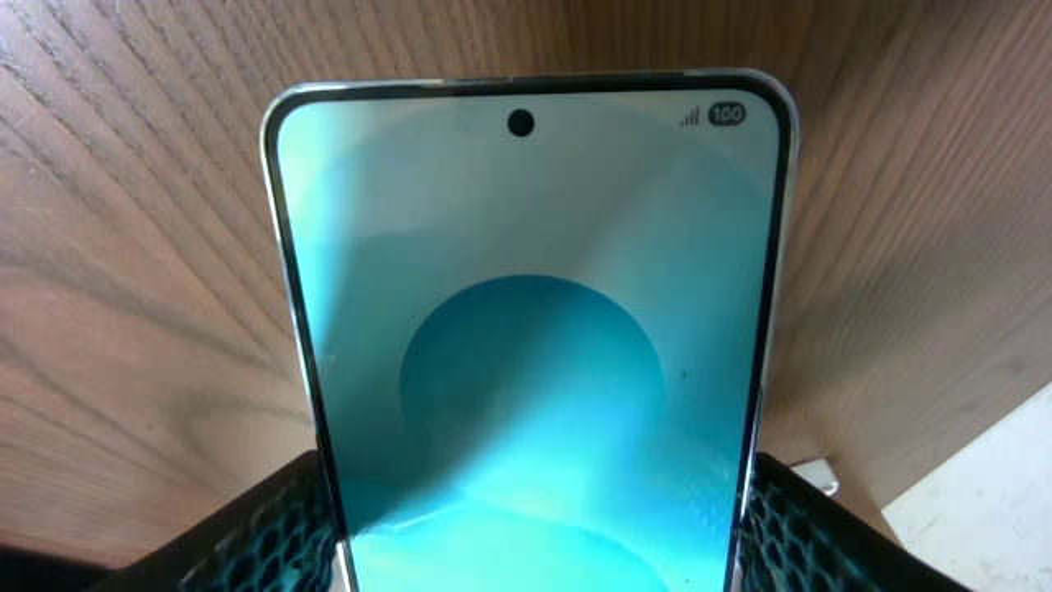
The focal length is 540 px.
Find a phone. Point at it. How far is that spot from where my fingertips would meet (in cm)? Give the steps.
Where the fingertips would meet: pixel (525, 486), depth: about 9.5 cm
Phone: pixel (531, 221), depth: about 7.3 cm
Forward = object depth - fingertip depth = 7.3 - 9.5 = -2.2 cm
Right of the fingertips: about 0.1 cm
Down from the fingertips: about -4.4 cm
Total distance = sqrt(forward^2 + right^2 + down^2) = sqrt((-2.2)^2 + 0.1^2 + (-4.4)^2) = 4.9 cm
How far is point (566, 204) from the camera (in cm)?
7.2
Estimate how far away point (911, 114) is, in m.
0.179
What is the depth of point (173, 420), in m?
0.223
